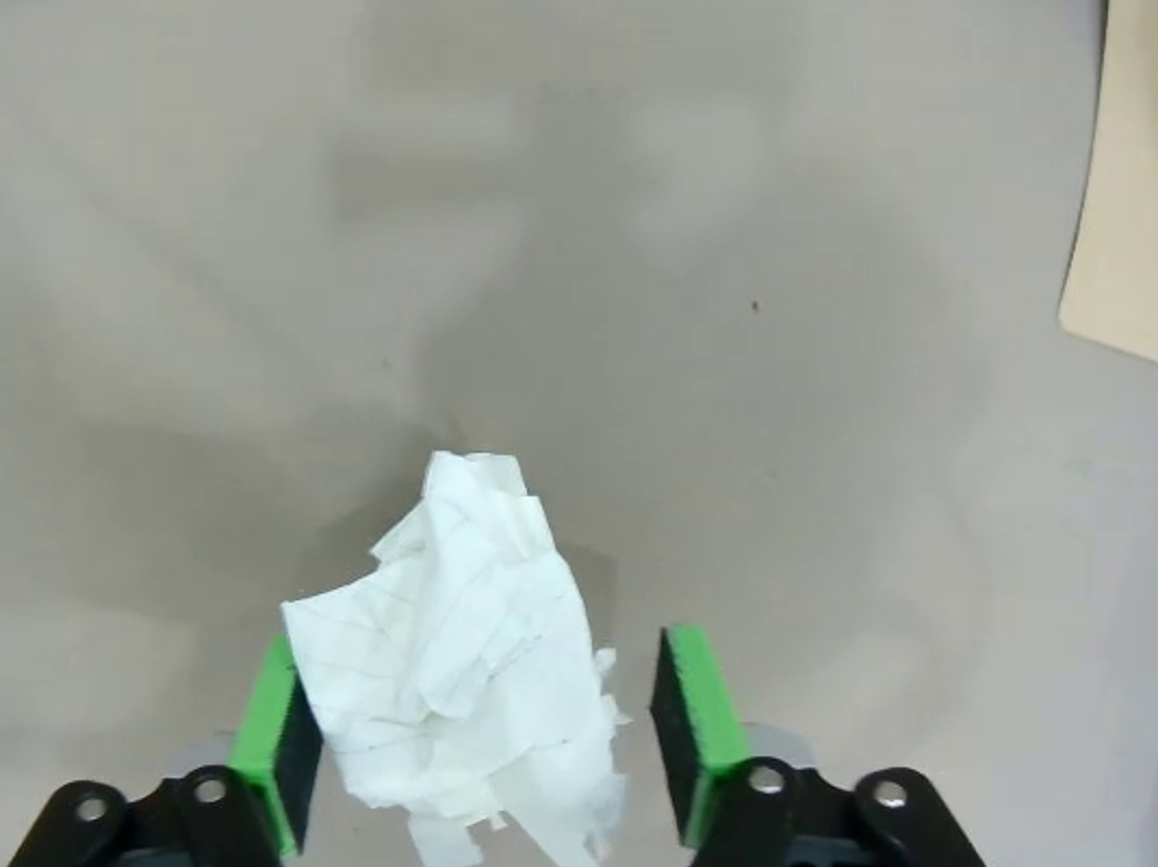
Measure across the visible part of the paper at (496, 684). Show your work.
Actual size ≈ 4.5 cm
Endpoints: (338, 761), (590, 639)
Apparent size = sqrt((590 - 338)^2 + (761 - 639)^2) = 280 px
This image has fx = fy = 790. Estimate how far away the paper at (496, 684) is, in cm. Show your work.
Distance from the camera = focal length * actual size / apparent size = 790 * 4.5 / 280 = 12.7 cm
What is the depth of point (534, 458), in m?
0.15
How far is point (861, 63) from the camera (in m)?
0.13
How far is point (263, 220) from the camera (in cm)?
13.7
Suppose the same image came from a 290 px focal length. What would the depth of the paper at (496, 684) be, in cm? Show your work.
Distance from the camera = focal length * actual size / apparent size = 290 * 4.5 / 280 = 4.7 cm
